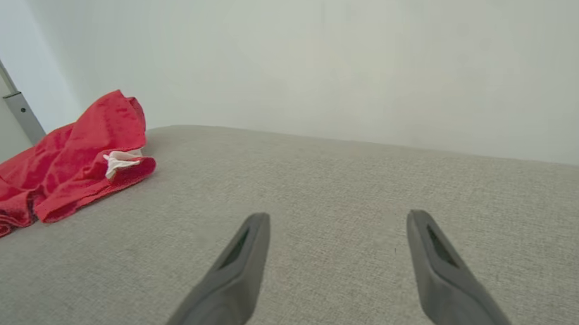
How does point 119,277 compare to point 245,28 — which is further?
point 245,28

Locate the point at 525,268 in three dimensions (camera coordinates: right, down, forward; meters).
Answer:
(0.141, 0.062, 0.181)

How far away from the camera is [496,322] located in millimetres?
62

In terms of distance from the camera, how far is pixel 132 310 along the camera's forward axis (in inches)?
8.98

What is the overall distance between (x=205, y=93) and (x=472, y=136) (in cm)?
55.0

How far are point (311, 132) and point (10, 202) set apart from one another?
0.442 meters

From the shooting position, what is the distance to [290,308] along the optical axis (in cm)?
19.7

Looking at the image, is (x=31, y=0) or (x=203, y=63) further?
(x=31, y=0)

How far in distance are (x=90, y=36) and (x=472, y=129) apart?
89.8 cm

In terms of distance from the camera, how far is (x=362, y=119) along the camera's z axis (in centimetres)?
59.5

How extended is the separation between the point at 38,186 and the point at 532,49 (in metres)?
0.603

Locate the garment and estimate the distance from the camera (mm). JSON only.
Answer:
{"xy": [55, 173], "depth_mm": 417}

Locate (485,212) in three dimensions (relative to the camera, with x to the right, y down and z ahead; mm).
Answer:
(146, 36, 236)

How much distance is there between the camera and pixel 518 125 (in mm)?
448

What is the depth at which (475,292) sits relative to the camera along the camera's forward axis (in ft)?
0.231

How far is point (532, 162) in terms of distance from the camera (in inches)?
11.91

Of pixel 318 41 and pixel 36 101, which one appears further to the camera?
pixel 36 101

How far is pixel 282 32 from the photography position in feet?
2.041
